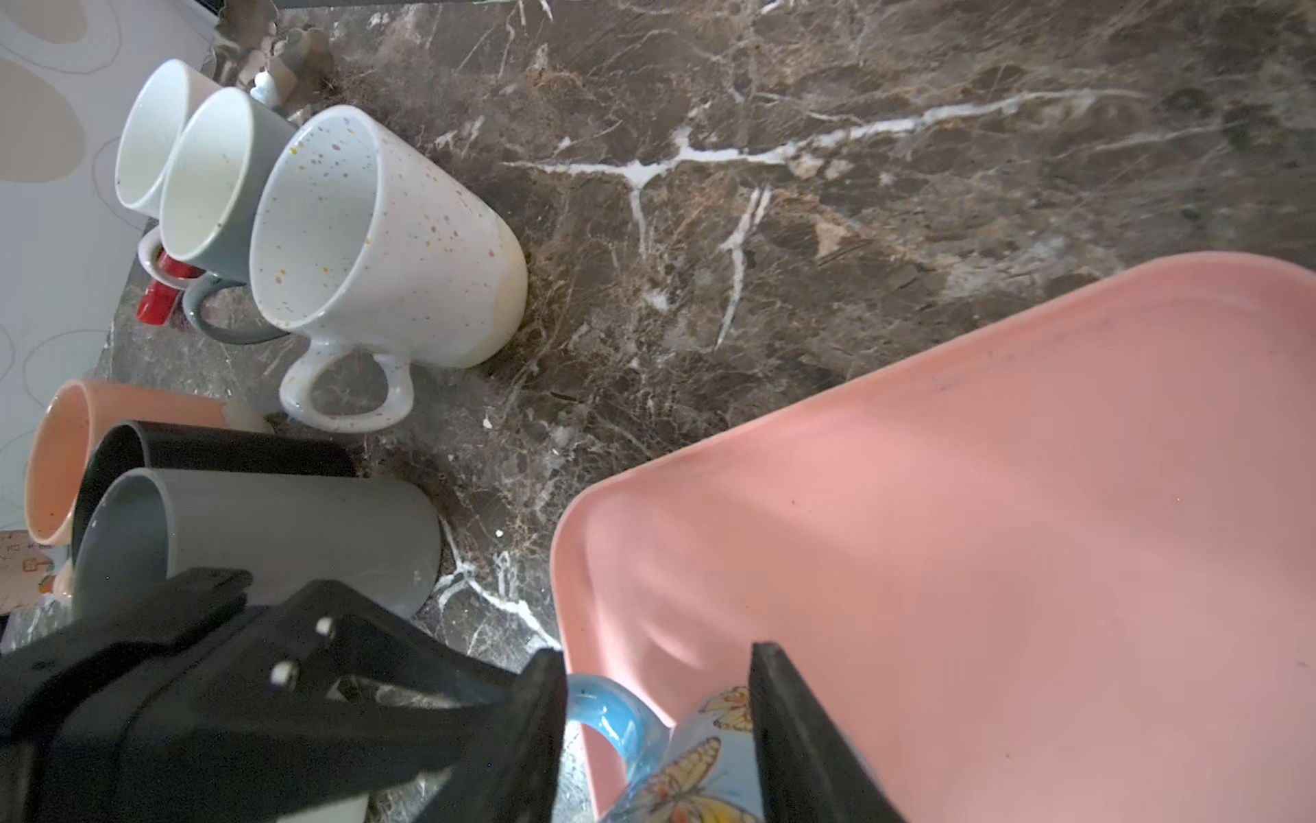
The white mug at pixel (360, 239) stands 95 mm high.
